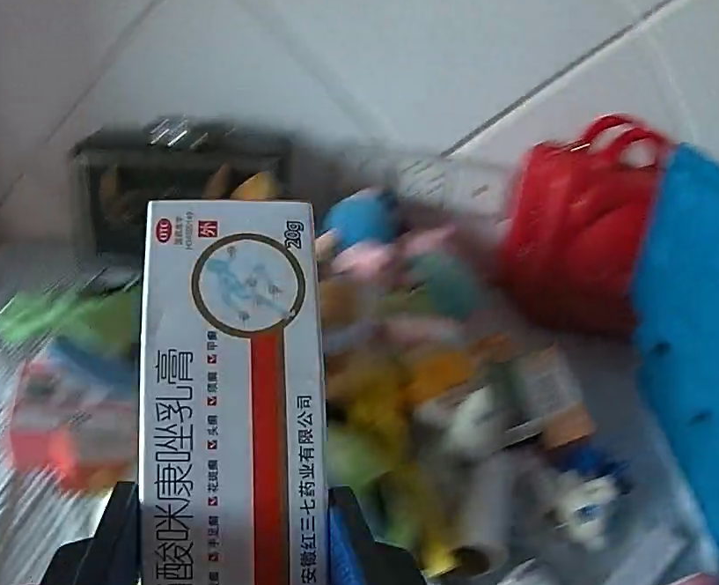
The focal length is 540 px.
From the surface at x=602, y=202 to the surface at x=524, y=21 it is two hundred sixty-two millimetres.
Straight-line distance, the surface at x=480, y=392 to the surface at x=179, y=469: three hundred sixty-nine millimetres.
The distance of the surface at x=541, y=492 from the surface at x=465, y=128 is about four hundred ninety-two millimetres.
